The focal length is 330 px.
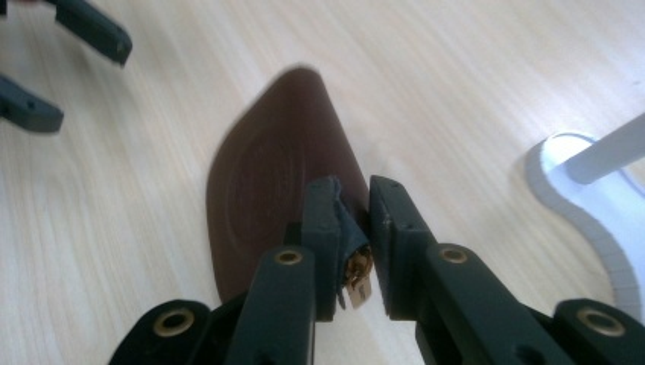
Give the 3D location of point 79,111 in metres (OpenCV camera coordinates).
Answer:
(-0.155, -0.045, 0.210)

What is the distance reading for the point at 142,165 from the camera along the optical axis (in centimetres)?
20.1

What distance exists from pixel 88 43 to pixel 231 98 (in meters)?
0.09

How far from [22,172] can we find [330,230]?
8.33 inches

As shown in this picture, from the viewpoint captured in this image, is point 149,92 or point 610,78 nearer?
point 149,92

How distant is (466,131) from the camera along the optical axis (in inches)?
9.15

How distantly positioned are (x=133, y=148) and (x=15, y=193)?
65 millimetres

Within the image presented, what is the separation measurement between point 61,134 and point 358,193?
0.20 meters

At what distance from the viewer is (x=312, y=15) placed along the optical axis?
26.0 cm

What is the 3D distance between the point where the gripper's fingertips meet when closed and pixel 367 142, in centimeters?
11.6

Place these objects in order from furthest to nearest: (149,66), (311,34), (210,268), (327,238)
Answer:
(311,34) > (149,66) > (210,268) > (327,238)

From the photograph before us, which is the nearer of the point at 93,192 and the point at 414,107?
the point at 93,192

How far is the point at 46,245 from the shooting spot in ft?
0.58

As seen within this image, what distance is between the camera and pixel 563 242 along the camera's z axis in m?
0.21

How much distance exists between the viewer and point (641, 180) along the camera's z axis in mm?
232

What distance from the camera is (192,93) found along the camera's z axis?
223 mm

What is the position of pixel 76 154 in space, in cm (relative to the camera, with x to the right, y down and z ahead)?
(-14.9, -1.7, 19.9)

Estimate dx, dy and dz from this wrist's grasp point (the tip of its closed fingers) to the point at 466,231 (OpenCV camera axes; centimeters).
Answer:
(8.0, 2.4, 9.1)

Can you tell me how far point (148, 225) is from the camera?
18.7cm

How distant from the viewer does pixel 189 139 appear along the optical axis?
0.21m

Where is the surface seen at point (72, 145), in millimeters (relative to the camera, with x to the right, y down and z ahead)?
(-153, -23, 201)

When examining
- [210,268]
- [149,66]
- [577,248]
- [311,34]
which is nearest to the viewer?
[210,268]

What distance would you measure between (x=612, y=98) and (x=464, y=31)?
0.414 ft

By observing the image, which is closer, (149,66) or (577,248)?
(577,248)

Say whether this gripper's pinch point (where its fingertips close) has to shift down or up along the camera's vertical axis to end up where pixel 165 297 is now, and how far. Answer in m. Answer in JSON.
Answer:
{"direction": "down", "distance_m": 0.054}

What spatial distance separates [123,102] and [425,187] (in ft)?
0.67

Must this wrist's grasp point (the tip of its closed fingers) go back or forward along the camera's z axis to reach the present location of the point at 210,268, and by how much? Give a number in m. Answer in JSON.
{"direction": "forward", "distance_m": 0.069}
